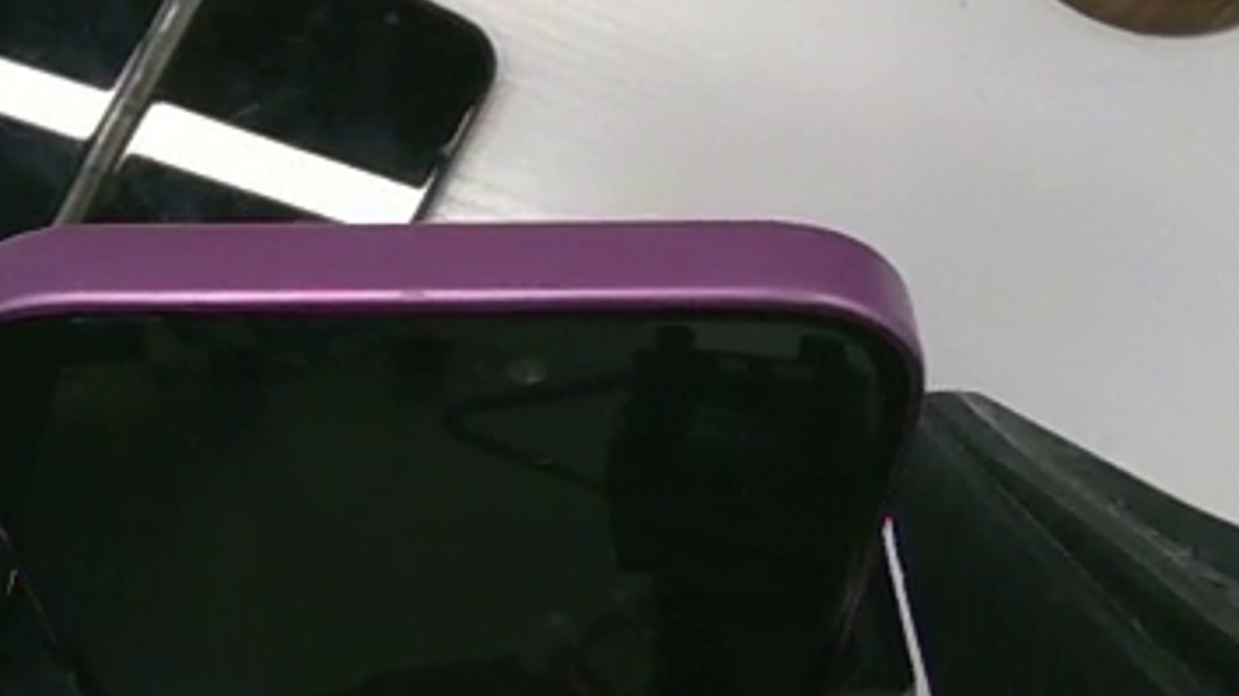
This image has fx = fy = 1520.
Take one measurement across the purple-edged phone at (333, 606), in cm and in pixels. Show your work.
Physical size ≈ 7.0 cm
Opposite edges: (36, 606), (848, 606)
Size in the image = 848 - 36 = 812 px
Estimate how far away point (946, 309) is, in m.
0.357
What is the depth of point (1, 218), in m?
0.352
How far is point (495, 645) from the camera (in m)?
0.134
